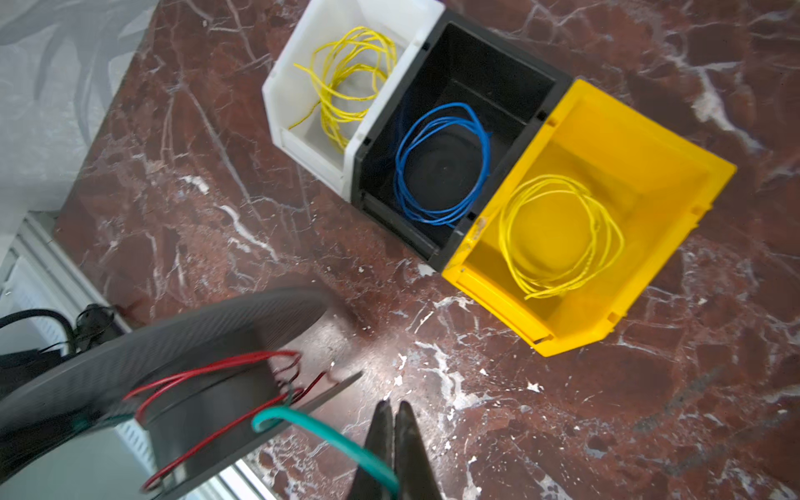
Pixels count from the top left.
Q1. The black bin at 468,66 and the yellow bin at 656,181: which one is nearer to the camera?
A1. the yellow bin

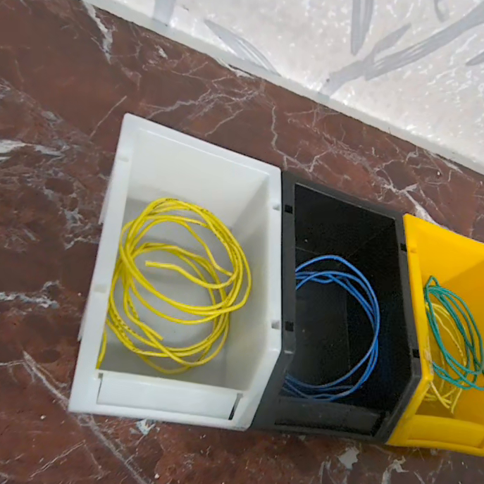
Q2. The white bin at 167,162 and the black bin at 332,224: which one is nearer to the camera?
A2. the white bin

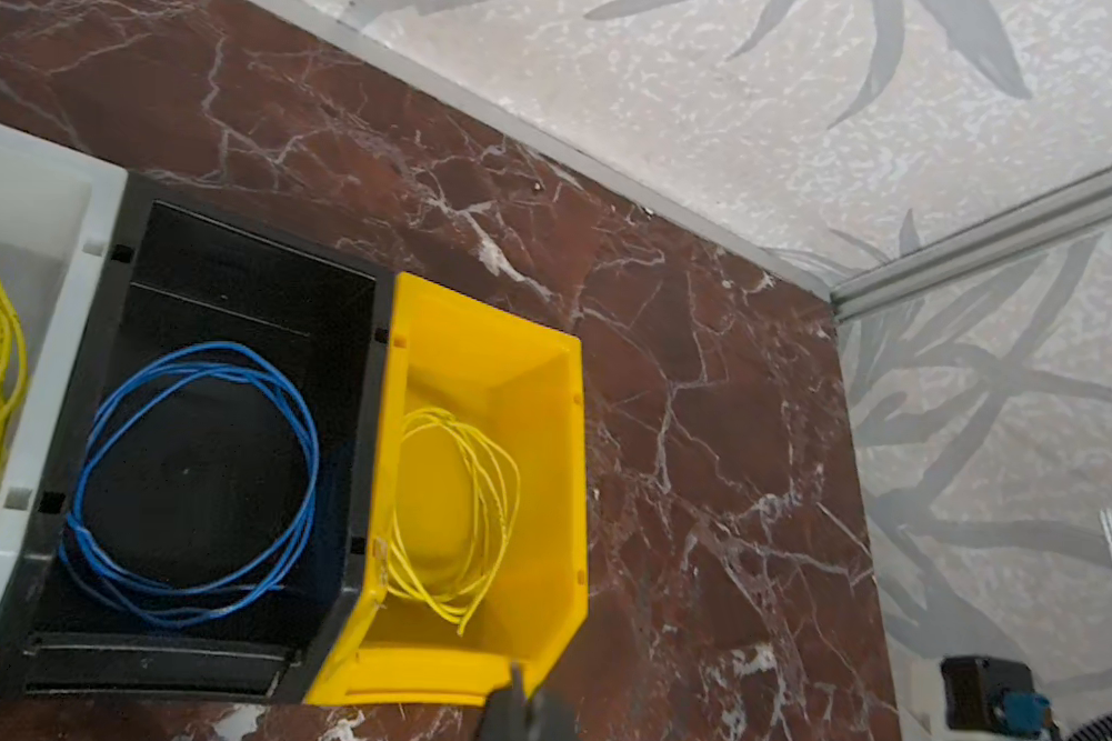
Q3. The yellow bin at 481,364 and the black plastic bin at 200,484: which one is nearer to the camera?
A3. the black plastic bin

